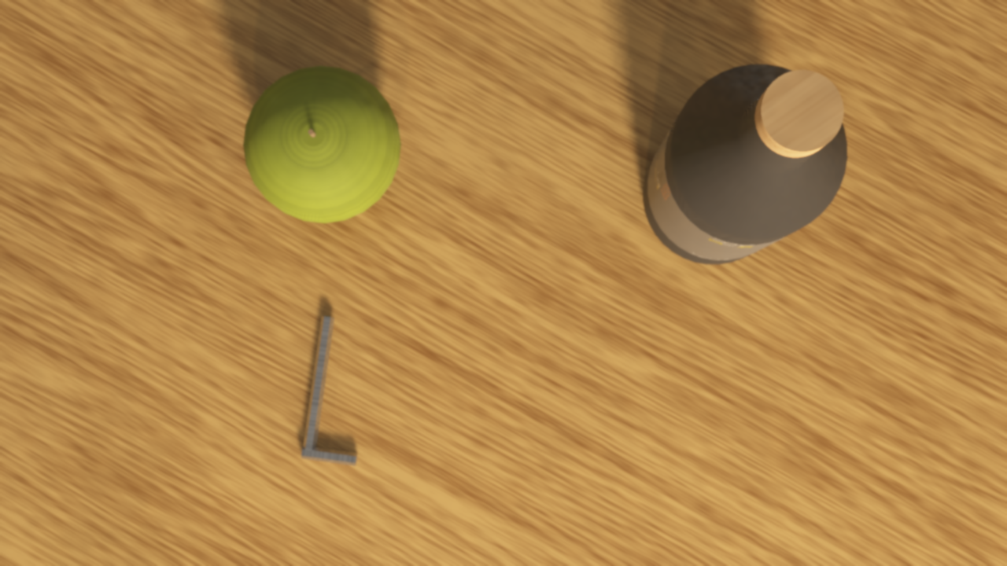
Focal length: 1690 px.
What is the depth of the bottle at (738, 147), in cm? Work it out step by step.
Actual size ~ 7.4 cm
Edge pixels: (705, 83), (784, 236)
Size in the image = sqrt((784 - 705)**2 + (236 - 83)**2) = 172 px
Depth = focal length * actual size / size in the image = 1690 * 7.4 / 172 = 72.7 cm
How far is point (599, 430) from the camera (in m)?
0.91
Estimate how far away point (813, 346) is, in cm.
91.0
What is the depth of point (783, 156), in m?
0.64
